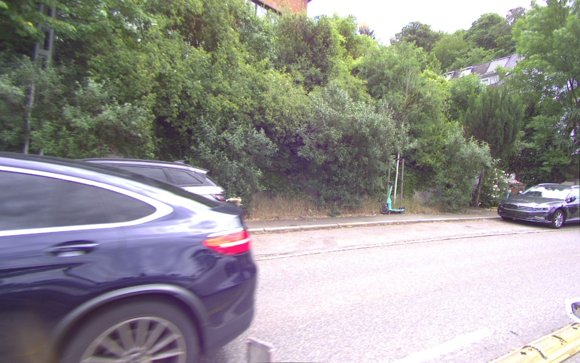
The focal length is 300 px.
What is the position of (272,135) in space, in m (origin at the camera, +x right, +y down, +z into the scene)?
(-0.67, -1.58, 10.07)

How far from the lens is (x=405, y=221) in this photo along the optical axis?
385 inches

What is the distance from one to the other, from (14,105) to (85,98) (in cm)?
140

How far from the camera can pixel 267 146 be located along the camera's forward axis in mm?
8843

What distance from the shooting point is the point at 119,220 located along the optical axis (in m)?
2.78

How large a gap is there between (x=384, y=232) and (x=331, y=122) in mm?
4110

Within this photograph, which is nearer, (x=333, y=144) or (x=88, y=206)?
(x=88, y=206)

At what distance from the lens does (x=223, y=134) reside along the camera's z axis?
802 cm

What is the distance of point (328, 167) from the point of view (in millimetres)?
10182

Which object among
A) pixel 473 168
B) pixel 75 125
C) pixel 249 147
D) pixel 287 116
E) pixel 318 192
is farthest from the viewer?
pixel 473 168

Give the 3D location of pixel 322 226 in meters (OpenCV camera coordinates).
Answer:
(0.84, 1.14, 8.32)

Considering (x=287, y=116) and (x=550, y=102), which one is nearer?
(x=287, y=116)

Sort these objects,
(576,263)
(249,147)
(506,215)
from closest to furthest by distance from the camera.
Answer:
(576,263) < (249,147) < (506,215)

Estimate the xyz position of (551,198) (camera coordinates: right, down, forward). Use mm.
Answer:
(9080, 502, 10408)

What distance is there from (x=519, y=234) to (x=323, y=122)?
21.0 ft

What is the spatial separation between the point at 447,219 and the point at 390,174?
3376mm

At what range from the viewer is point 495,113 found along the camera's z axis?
13.0 m

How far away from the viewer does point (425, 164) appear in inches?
544

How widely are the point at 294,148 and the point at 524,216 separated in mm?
8393

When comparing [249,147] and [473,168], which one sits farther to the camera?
[473,168]

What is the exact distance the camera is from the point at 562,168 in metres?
18.0

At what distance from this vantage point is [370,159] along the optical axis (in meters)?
10.7

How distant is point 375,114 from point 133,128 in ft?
24.6
